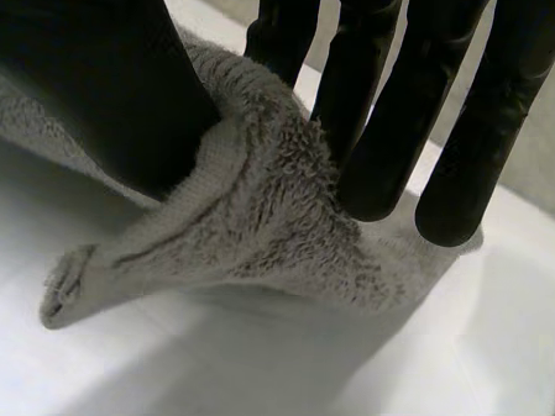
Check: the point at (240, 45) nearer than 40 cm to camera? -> Nope
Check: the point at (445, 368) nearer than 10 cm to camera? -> Nope
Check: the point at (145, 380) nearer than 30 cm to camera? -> Yep
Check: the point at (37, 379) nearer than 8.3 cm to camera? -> Nope
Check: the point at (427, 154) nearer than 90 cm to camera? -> Yep
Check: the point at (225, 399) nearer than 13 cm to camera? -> Nope
